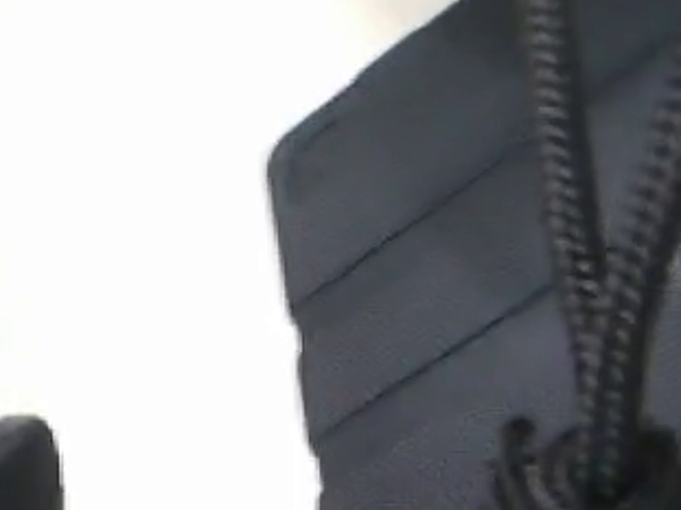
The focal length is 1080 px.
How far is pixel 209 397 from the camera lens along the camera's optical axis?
38.3cm

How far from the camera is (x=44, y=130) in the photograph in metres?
0.562

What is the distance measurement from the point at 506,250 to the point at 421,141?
45 millimetres

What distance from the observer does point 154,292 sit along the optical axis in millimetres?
434

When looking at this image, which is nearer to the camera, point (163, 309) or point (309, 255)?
point (309, 255)

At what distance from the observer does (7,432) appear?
113mm

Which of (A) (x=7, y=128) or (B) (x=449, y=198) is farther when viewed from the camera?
(A) (x=7, y=128)

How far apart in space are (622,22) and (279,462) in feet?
0.598

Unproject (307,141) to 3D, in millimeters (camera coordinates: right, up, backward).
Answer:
(-9, 30, -288)

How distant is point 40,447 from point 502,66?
6.47 inches

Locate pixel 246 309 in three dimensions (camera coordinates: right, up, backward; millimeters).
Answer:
(-33, -20, -390)

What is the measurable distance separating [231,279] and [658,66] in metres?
0.217

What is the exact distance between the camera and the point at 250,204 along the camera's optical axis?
0.413 meters

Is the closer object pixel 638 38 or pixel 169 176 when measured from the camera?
pixel 638 38

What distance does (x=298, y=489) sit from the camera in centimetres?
33.6

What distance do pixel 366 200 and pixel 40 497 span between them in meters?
0.156

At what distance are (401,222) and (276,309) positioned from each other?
13.4 cm

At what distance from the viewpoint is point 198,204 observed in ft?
1.436

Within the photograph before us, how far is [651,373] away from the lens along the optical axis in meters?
0.194

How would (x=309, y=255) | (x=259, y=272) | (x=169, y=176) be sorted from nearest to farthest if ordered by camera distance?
(x=309, y=255) → (x=259, y=272) → (x=169, y=176)

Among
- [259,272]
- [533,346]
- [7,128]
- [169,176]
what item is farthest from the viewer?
[7,128]

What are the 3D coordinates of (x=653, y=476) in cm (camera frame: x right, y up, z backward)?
(3.8, -2.7, -12.9)

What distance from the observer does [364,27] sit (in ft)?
1.343
